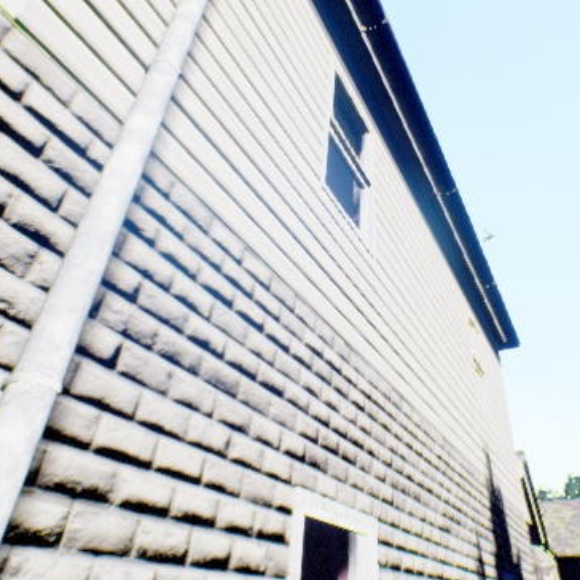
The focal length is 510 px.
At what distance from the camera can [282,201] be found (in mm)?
2989

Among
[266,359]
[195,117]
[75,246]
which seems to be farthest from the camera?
[266,359]

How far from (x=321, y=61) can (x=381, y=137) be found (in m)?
1.52

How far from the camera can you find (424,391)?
4883 millimetres

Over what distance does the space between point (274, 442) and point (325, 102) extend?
8.74ft

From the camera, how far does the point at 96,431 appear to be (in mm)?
1684

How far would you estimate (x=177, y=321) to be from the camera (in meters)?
2.06

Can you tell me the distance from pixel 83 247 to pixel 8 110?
1.49 feet

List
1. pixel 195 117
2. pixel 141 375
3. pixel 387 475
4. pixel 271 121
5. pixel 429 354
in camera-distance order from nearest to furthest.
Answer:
pixel 141 375
pixel 195 117
pixel 271 121
pixel 387 475
pixel 429 354

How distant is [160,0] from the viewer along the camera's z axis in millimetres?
2271

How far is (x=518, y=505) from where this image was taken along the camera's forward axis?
337 inches

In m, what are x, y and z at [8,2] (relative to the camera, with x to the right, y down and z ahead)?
(-0.84, -0.88, 1.59)

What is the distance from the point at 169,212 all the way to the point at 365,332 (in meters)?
2.07

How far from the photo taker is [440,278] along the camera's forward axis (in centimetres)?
667

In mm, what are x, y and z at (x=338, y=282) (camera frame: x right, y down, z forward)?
(351, -64, 3510)

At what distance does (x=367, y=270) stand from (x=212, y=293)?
6.75 ft

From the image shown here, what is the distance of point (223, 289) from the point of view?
7.69ft

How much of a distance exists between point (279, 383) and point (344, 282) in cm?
119

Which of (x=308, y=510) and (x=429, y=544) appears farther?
(x=429, y=544)

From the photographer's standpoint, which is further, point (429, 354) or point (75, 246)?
point (429, 354)

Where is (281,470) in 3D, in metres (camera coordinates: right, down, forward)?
(-0.01, 0.80, 2.51)

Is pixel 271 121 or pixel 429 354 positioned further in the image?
pixel 429 354

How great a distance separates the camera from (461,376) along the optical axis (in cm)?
655
